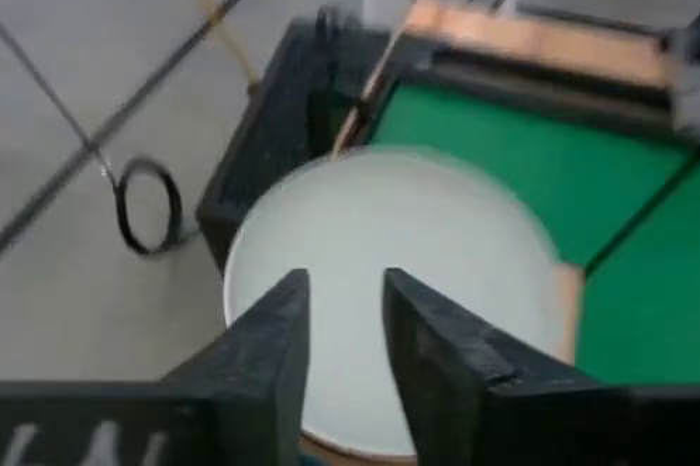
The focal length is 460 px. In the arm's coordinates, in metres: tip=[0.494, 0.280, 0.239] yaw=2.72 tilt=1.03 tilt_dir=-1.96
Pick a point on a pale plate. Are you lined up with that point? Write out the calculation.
Pale plate: pixel (404, 255)
Spot straight below the gripper: (345, 434)
Error right in the picture ~ 0.040 m
Error up in the picture ~ 0.096 m
Picture right, in the arm's axes = (cos(yaw), sin(yaw)) = (cos(2.72), sin(2.72)) = (-0.912, 0.409)
Picture up, in the arm's axes = (-sin(yaw), cos(yaw)) = (-0.409, -0.912)
Move = error right * picture right + error up * picture up = 0.040 * (-0.912, 0.409) + 0.096 * (-0.409, -0.912) = (-0.076, -0.071) m
New position = tip + move = (0.494, 0.280) + (-0.076, -0.071) = (0.418, 0.209) m
Distance to move = sqrt((-0.076)**2 + (-0.071)**2) = 0.104 m
Lined up (within 0.02 m)? 0.104 >= 0.02, so no
